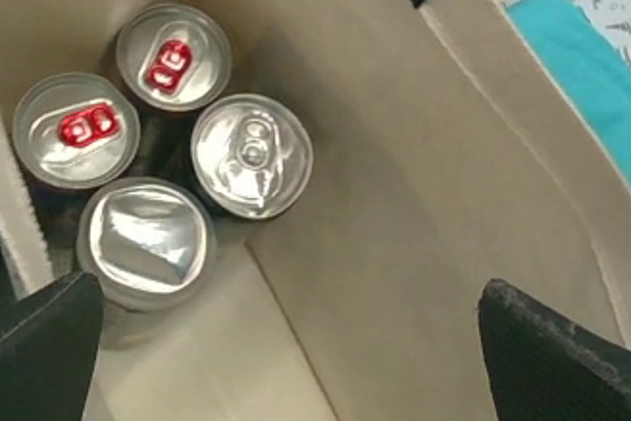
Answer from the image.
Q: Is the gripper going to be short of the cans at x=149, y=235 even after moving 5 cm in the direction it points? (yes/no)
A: yes
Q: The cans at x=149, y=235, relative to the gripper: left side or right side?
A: Left, judging by the image.
